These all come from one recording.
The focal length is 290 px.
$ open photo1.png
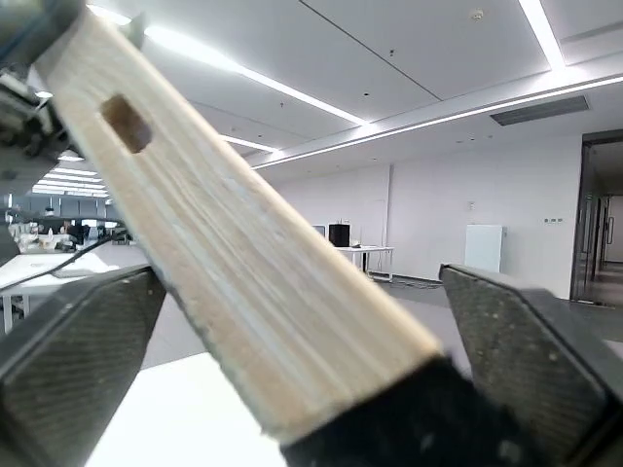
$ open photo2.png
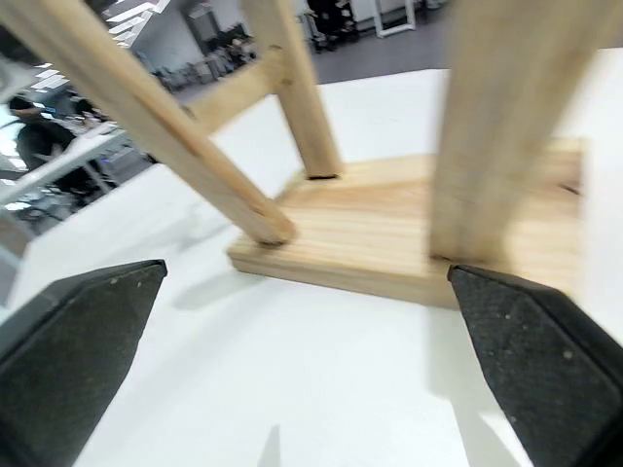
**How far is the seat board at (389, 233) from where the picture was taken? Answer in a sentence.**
That's 0.197 metres.

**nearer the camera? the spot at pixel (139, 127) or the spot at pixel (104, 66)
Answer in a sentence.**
The closer one is the spot at pixel (104, 66).

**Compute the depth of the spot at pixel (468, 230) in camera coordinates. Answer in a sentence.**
I'd say 0.138 metres.

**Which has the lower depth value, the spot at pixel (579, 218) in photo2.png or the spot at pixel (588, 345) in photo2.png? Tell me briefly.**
Looks like the spot at pixel (588, 345) in photo2.png.

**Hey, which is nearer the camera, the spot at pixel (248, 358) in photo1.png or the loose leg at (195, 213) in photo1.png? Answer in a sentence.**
The spot at pixel (248, 358) in photo1.png is the nearer one.

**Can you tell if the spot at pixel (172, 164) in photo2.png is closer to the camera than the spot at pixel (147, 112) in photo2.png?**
Nope.

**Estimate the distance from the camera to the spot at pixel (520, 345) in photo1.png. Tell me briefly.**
About 0.062 metres from the camera.

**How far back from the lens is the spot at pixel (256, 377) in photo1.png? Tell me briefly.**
Roughly 0.062 metres from the viewpoint.

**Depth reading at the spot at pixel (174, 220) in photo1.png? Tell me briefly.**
0.085 metres, roughly.

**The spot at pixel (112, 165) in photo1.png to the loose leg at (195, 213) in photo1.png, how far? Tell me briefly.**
0.035 metres

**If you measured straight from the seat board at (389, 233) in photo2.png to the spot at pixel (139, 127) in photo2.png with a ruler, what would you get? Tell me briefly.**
approx 0.158 metres

